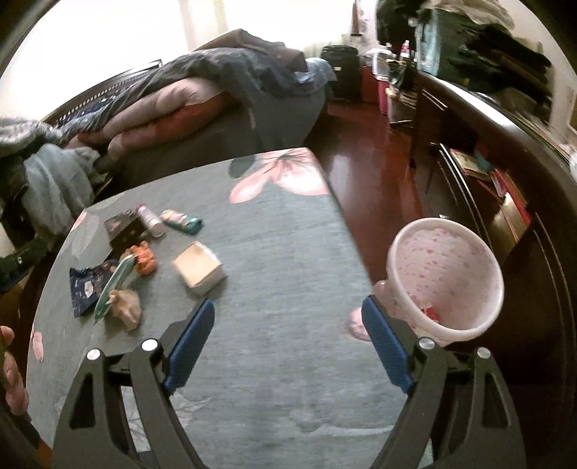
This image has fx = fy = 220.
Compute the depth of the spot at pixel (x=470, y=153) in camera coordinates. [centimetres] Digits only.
61.0
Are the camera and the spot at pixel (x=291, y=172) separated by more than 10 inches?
yes
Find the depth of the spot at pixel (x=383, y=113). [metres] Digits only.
1.912
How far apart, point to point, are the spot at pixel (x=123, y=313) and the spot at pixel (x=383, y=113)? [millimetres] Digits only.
2517
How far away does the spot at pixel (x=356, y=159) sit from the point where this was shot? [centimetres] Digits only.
136.9
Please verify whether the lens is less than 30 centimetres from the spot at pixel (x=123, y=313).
yes
